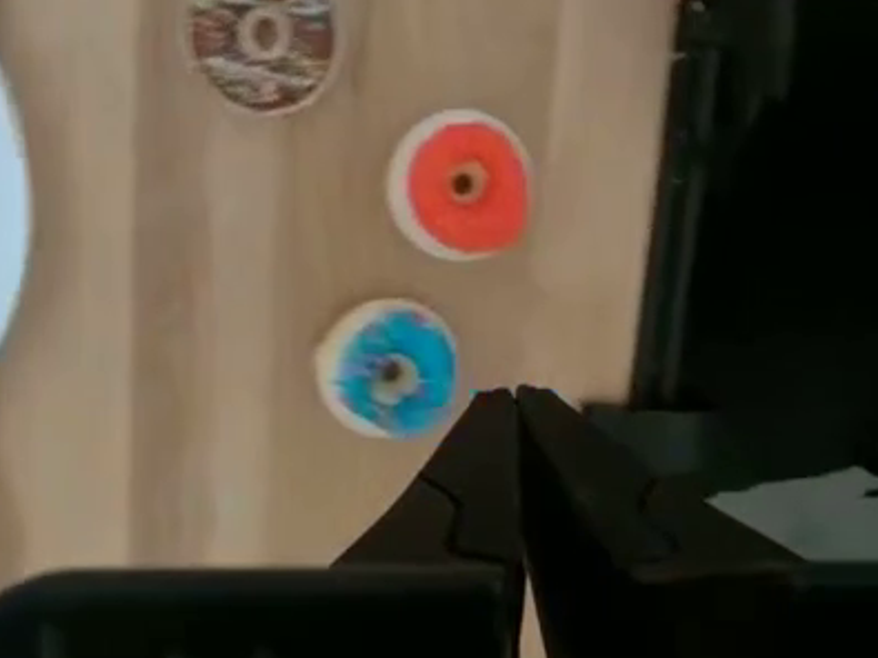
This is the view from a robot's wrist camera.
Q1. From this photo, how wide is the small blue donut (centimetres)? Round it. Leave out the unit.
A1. 4

